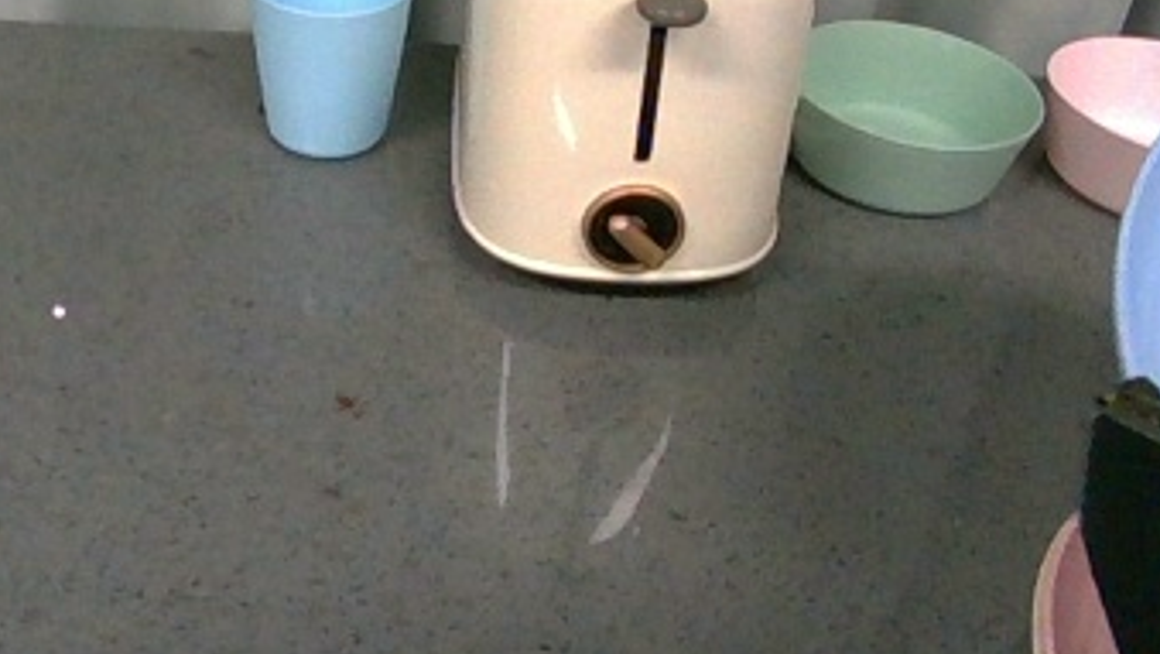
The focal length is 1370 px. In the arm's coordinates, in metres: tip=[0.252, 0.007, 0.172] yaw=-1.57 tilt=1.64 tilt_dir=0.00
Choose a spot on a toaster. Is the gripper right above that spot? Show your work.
Toaster: at (641, 5)
Spot straight below the gripper: below the picture
Offset right in the picture ≈ 0.083 m
Offset up in the picture ≈ 0.366 m
Picture right, in the arm's axes = (cos(yaw), sin(yaw)) = (cos(-1.57), sin(-1.57)) = (0.001, -1.000)
Picture up, in the arm's axes = (-sin(yaw), cos(yaw)) = (1.000, 0.001)
Move = offset right · picture right + offset up · picture up = 0.083 · (0.001, -1.000) + 0.366 · (1.000, 0.001) = (0.366, -0.083) m
Goal = tip + move = (0.252, 0.007) + (0.366, -0.083) = (0.618, -0.076) m
Distance to move = √(0.366² + (-0.083)²) = 0.375 m
Lined up (within 0.02 m)? 0.375 ≥ 0.02, so no
